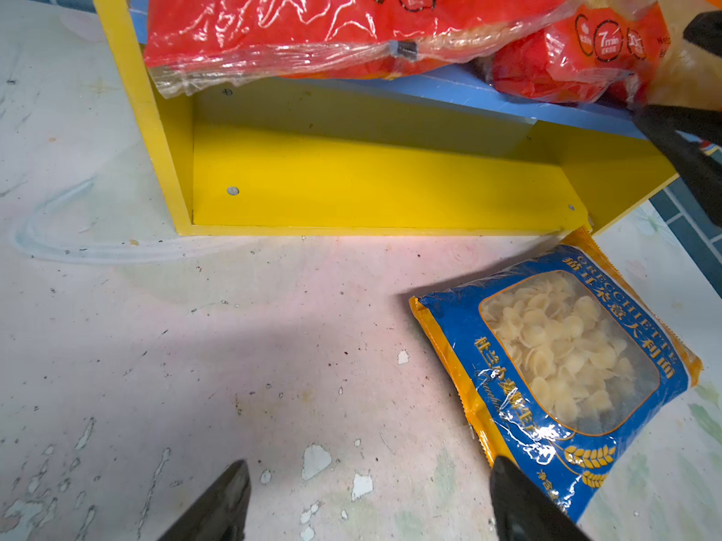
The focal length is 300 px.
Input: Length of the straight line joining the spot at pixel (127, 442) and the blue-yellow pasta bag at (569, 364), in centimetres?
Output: 31.4 cm
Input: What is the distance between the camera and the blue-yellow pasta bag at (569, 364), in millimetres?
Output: 235 mm
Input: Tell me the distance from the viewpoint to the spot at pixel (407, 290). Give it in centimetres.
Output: 28.7 cm
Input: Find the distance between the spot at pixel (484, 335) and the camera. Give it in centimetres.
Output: 23.3 cm
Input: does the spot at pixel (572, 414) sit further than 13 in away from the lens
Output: No
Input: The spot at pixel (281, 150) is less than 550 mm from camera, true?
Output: Yes
